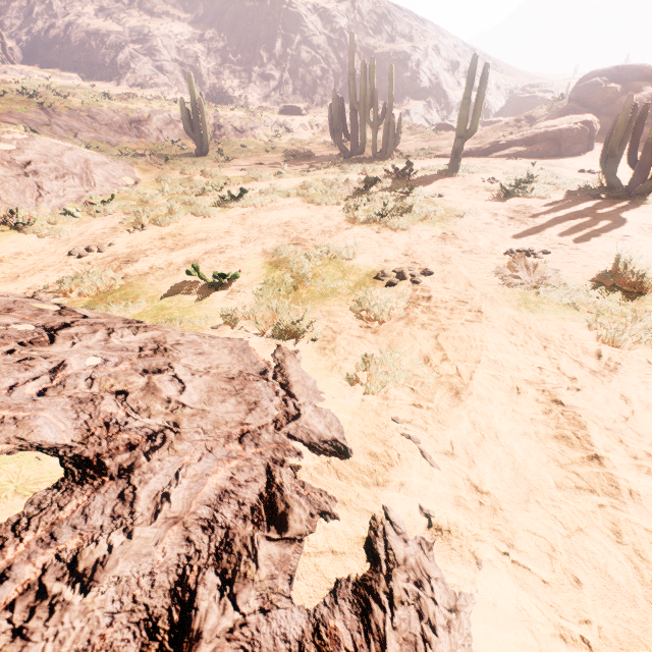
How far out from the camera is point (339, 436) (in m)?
2.07

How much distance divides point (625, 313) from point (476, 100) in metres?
10.4

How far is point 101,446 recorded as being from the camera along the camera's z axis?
118 cm

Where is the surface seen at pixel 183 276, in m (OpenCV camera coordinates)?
(-2.31, -0.80, 5.31)

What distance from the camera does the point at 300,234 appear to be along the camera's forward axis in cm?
702

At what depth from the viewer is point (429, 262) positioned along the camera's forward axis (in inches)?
214

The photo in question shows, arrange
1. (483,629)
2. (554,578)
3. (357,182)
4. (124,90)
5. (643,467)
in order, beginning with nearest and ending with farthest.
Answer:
(483,629), (554,578), (643,467), (357,182), (124,90)

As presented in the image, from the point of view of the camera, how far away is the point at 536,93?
3712cm

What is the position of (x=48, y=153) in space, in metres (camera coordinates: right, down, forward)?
(-8.85, -5.51, 10.40)

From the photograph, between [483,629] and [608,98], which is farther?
[608,98]

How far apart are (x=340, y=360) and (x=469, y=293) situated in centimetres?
229

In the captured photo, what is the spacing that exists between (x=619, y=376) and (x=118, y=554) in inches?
152

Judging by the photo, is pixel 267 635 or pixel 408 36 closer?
pixel 267 635

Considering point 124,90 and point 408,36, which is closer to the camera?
point 124,90

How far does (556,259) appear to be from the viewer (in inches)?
209

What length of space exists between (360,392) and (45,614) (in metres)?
2.08

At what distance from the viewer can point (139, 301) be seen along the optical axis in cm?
458

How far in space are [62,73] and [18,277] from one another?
5380cm

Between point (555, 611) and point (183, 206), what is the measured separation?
11193 mm

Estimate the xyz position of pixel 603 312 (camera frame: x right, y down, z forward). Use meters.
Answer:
(3.27, -0.16, 3.84)

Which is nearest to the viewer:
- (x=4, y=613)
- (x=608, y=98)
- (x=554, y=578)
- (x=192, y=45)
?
(x=4, y=613)

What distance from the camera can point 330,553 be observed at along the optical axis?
132 cm

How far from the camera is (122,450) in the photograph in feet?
3.98
